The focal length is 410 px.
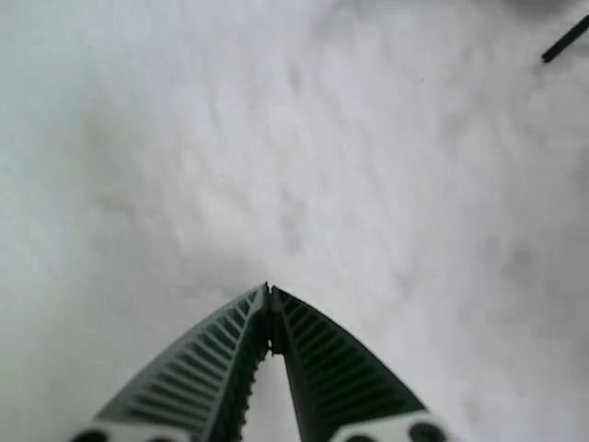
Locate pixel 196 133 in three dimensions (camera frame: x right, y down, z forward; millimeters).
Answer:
(-38, -34, 162)

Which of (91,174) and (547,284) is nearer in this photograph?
(547,284)

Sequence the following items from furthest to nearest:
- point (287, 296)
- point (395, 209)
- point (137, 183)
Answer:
point (137, 183)
point (395, 209)
point (287, 296)

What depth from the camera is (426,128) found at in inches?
5.57

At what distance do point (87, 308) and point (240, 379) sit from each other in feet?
0.346

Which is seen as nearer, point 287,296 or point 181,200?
point 287,296

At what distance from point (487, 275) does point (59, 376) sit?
17.2cm

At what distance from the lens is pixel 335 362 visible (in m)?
0.096

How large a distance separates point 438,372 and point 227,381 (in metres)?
0.082

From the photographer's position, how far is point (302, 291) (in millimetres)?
151

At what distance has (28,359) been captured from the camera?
7.01 inches

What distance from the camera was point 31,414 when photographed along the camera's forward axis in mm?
177

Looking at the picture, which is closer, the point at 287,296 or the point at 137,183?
the point at 287,296

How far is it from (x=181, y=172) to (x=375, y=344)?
9.7cm

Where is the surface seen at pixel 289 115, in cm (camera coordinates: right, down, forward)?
(-0.2, -3.9, 15.3)

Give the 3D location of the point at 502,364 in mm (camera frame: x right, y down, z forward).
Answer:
(67, 46, 135)

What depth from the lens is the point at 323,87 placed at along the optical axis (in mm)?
150

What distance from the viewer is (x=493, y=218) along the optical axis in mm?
136

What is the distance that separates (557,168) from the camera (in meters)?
0.132

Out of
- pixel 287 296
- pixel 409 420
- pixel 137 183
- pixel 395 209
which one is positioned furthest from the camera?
pixel 137 183

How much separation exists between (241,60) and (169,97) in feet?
0.106

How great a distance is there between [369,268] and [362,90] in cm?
6.2

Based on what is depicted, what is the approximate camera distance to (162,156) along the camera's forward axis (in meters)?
0.165
